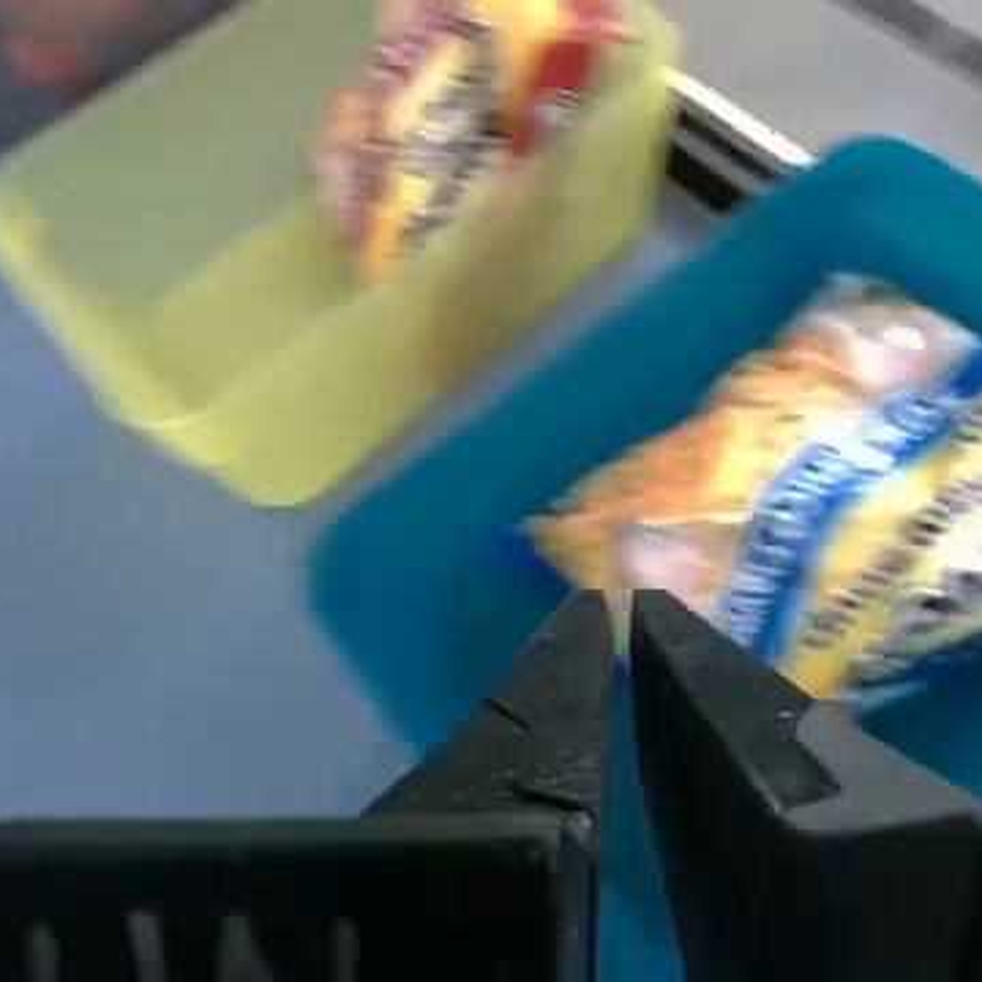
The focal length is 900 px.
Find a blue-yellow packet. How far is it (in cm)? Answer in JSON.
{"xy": [857, 508], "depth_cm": 19.4}
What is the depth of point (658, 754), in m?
0.089
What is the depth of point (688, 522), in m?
0.208
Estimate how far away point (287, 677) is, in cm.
24.9
